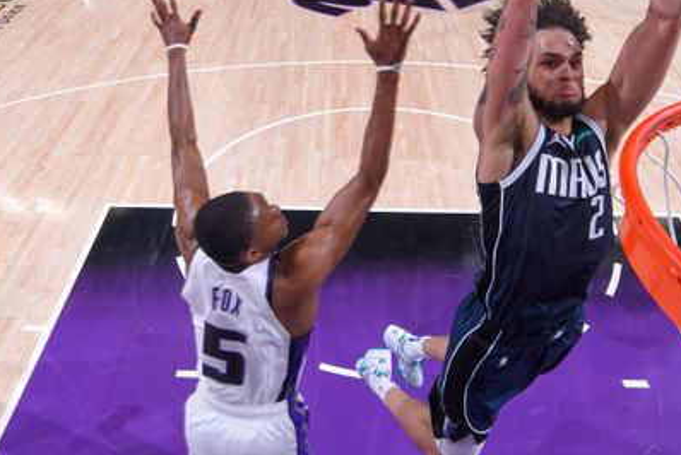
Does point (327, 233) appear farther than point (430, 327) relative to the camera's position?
No

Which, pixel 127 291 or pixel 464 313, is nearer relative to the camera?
pixel 464 313

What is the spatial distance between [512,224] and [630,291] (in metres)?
2.73

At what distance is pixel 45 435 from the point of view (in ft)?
12.7

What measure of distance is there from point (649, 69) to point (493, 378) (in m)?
1.23

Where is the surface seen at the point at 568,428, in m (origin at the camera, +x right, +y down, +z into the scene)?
(1.16, 1.02, 4.01)

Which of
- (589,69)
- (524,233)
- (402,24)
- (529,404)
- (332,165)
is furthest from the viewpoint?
(589,69)

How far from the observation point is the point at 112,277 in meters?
4.88

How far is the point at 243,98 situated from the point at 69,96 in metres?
1.71

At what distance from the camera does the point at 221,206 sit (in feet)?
7.13

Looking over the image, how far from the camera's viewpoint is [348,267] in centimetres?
501

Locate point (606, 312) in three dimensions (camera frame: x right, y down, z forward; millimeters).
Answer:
(1618, 507, 4745)

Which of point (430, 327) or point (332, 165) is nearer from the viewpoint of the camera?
point (430, 327)

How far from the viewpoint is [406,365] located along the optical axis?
3.95 meters

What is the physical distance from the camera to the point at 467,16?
9.28 meters

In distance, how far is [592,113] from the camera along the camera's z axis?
8.80ft

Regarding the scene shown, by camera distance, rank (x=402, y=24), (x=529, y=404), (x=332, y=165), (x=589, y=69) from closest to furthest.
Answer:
(x=402, y=24) → (x=529, y=404) → (x=332, y=165) → (x=589, y=69)

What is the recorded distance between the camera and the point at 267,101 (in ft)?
23.3

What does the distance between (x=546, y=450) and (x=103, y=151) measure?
425cm

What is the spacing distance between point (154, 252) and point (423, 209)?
1960mm

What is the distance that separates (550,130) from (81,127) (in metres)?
5.18

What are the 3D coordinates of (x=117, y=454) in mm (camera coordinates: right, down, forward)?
(-1109, 1115, 3784)

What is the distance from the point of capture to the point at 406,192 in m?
5.82
